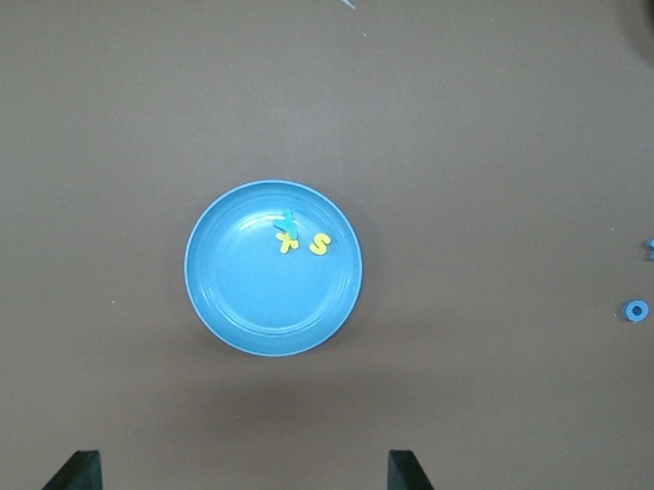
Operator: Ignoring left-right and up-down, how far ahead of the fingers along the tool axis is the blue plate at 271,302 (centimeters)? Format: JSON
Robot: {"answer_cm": 39.8}
